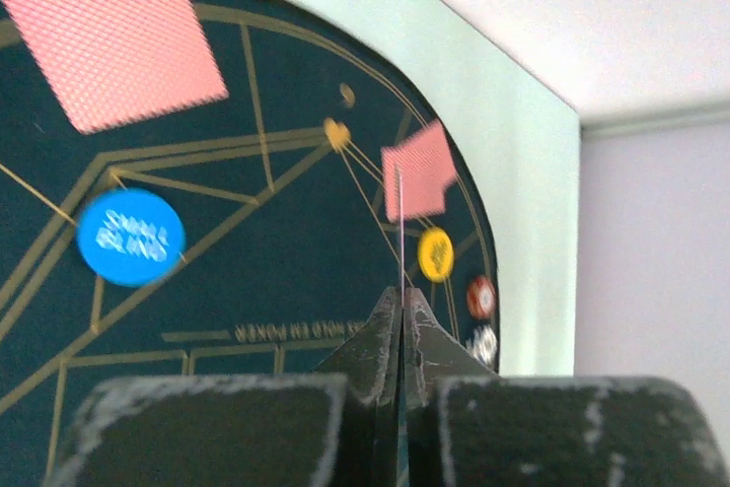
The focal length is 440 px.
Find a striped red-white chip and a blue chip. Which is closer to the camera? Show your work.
Striped red-white chip: at (480, 291), depth ≈ 49.5 cm
Blue chip: at (130, 225), depth ≈ 23.0 cm
Compare the depths: 23.0 < 49.5
Answer: blue chip
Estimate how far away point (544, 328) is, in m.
0.67
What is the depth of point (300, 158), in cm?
32.0
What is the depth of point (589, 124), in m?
0.83
